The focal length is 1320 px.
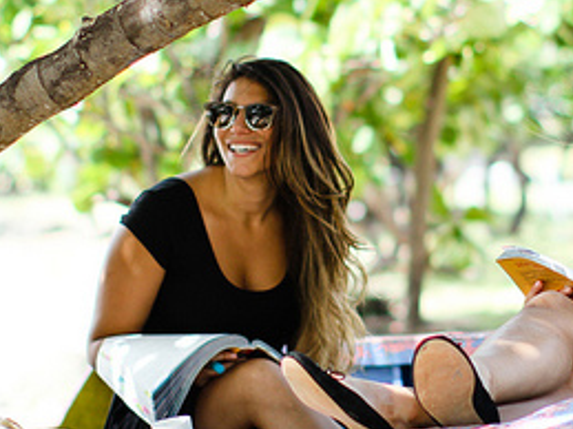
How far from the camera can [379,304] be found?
28.8 feet

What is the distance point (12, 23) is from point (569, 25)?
303 centimetres

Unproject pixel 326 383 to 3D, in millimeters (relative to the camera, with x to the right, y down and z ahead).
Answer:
(72, 304, 2369)

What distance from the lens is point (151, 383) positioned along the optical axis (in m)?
2.81

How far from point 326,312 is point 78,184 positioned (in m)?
4.04

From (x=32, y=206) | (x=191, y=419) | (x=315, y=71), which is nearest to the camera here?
(x=191, y=419)

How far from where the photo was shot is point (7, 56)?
6.51 meters

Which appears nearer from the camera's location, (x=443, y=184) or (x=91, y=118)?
(x=91, y=118)

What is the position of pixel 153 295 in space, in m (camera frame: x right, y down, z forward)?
(-0.33, 0.20, 3.27)

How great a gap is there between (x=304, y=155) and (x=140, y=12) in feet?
4.07

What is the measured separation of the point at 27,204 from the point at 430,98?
20.5 m

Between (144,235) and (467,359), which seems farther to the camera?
(144,235)

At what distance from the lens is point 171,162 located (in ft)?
22.8

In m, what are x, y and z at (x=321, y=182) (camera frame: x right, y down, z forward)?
(0.09, -0.08, 3.41)

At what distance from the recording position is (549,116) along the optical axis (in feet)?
55.8

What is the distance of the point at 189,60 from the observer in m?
6.85

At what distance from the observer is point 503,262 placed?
9.77ft

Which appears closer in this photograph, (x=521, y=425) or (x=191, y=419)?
(x=521, y=425)

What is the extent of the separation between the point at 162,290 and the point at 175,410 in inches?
21.0

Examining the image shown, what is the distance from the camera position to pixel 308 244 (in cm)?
340

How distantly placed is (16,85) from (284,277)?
4.14ft

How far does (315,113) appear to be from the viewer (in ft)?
11.2

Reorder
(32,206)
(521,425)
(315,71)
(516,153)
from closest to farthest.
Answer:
(521,425)
(315,71)
(516,153)
(32,206)
